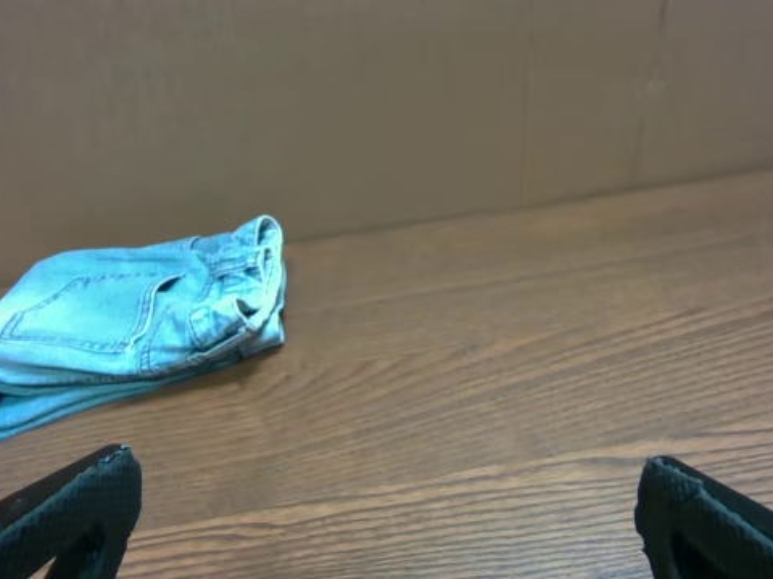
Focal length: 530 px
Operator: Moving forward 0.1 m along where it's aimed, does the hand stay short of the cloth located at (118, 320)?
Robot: Yes.
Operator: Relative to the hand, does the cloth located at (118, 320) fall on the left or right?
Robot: left
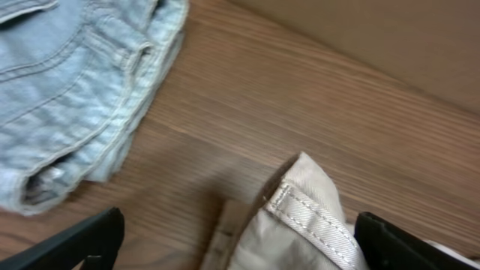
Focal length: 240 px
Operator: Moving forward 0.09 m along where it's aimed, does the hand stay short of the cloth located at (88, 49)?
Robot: Yes.
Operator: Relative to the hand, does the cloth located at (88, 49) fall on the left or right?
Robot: left
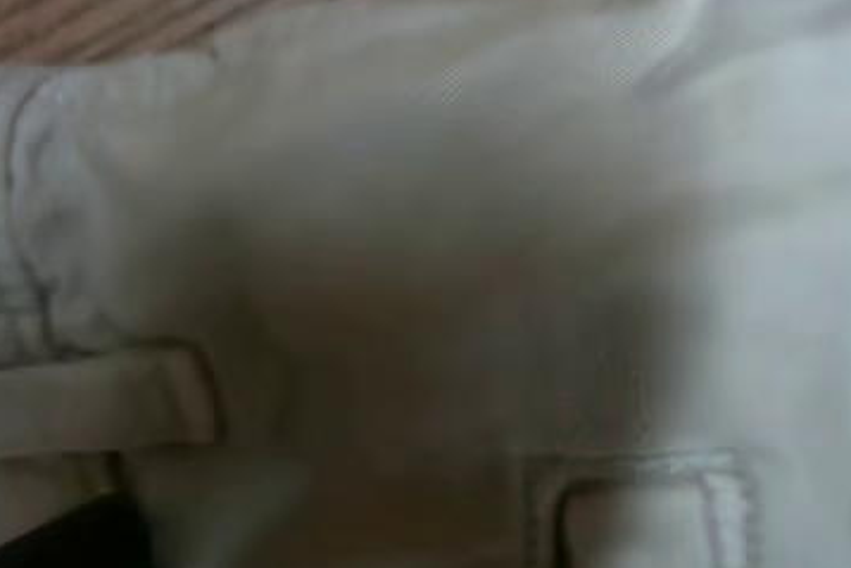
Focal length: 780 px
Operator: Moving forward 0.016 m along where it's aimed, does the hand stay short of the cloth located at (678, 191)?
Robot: Yes.
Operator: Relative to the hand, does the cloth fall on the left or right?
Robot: right
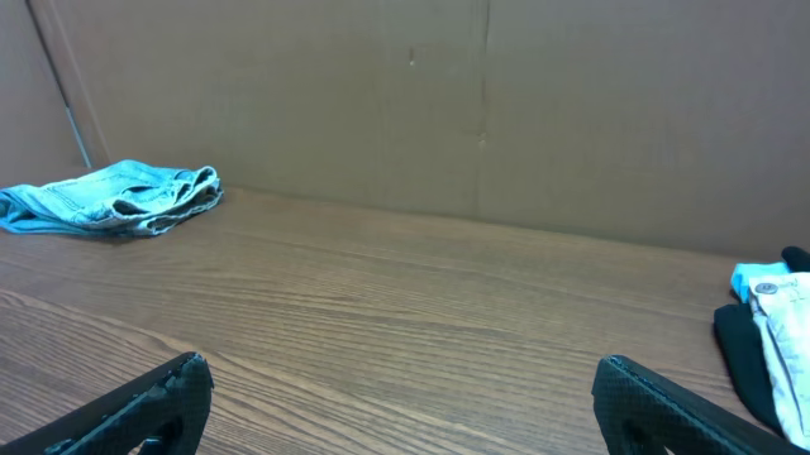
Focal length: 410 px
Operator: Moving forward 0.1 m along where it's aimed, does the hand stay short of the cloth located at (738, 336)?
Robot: Yes.
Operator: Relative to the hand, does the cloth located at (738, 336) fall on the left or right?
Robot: right
